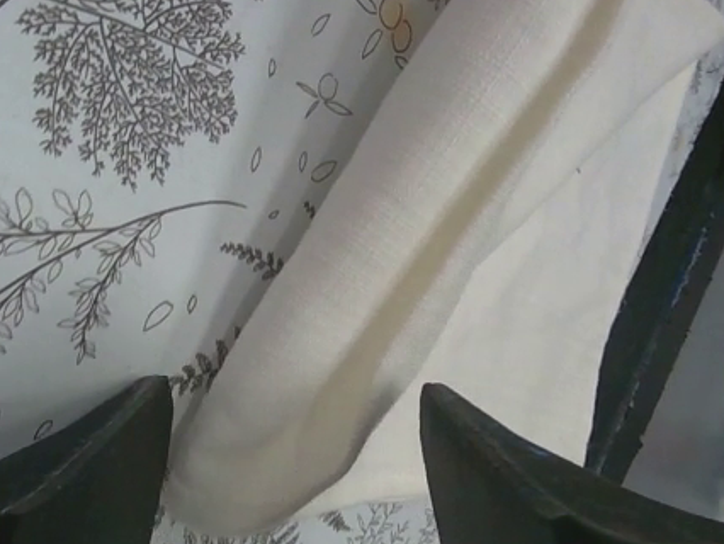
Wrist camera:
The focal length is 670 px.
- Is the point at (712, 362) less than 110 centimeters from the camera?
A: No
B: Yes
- B
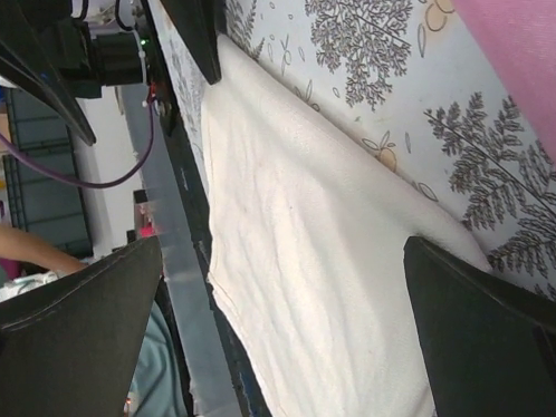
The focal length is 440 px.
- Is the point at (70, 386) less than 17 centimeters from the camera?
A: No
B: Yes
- B
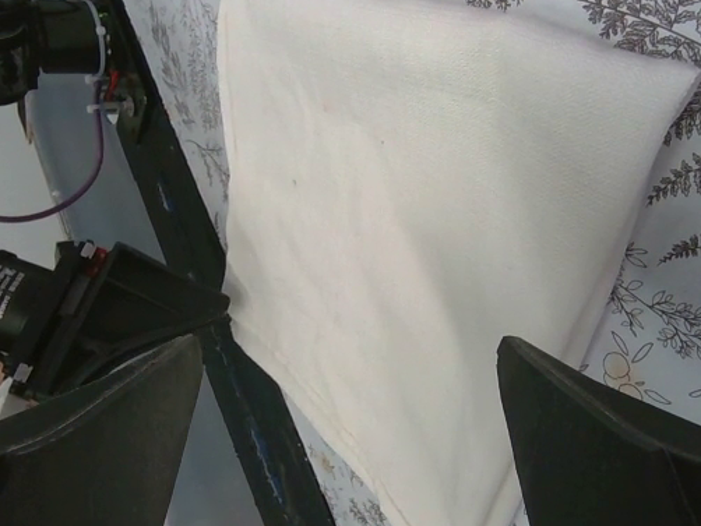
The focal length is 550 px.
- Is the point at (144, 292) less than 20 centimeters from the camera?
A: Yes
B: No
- B
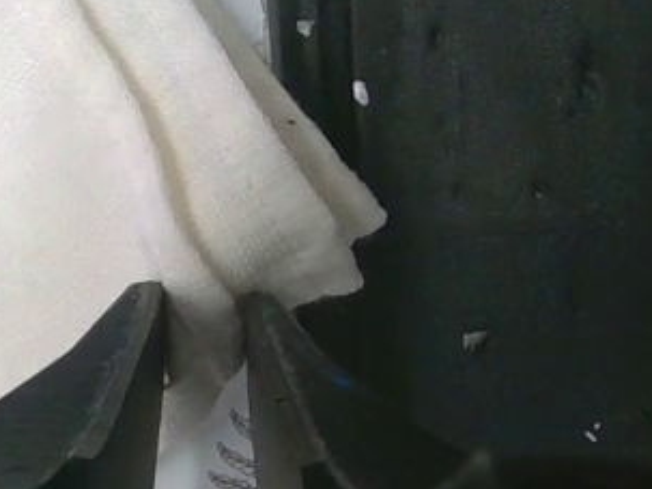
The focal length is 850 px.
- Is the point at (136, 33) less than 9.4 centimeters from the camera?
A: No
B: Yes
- A
